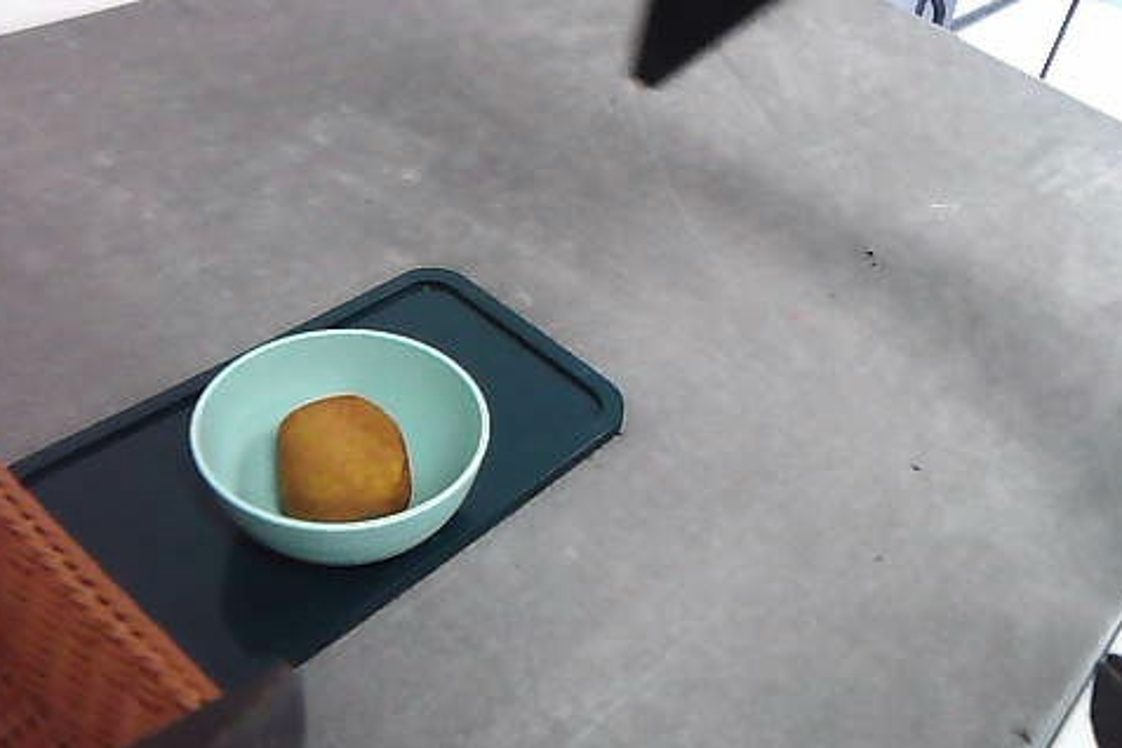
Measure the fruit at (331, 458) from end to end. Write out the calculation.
Real span ≈ 5.6 cm
Edges: (276, 458), (408, 458)
Apparent span = 408 - 276 = 132 px
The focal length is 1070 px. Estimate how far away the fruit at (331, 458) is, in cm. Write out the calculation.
Distance from the camera = focal length · real span / apparent span = 1070 · 5.6 / 132 = 45.4 cm
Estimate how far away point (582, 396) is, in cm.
58.0
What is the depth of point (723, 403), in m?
0.602
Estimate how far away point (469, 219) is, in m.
0.676
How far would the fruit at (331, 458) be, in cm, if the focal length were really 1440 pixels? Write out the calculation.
Distance from the camera = focal length · real span / apparent span = 1440 · 5.6 / 132 = 61.1 cm
